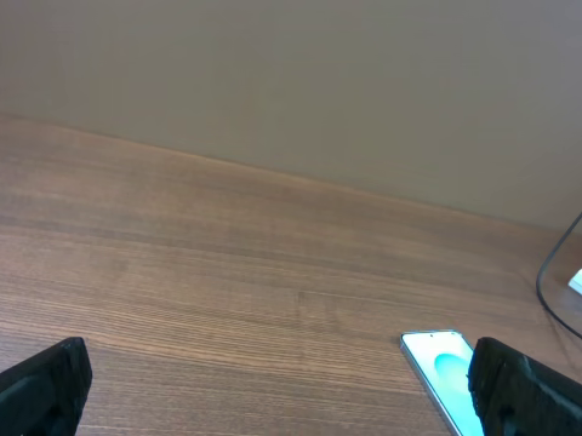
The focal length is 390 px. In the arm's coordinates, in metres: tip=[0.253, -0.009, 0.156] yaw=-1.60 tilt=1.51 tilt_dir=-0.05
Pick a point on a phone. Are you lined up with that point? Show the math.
Phone: pixel (441, 363)
Spot straight below the gripper: below the picture
Gap right in the picture ≈ 0.183 m
Gap up in the picture ≈ 0.167 m
Picture right, in the arm's axes = (cos(yaw), sin(yaw)) = (cos(-1.60), sin(-1.60)) = (-0.029, -1.000)
Picture up, in the arm's axes = (-sin(yaw), cos(yaw)) = (1.000, -0.029)
Move = gap right × picture right + gap up × picture up = 0.183 × (-0.029, -1.000) + 0.167 × (1.000, -0.029) = (0.162, -0.188) m
New position = tip + move = (0.253, -0.009) + (0.162, -0.188) = (0.415, -0.197) m
Length of the move = √(0.162² + (-0.188)²) = 0.248 m
Lined up (within 0.02 m)? 0.248 ≥ 0.02, so no
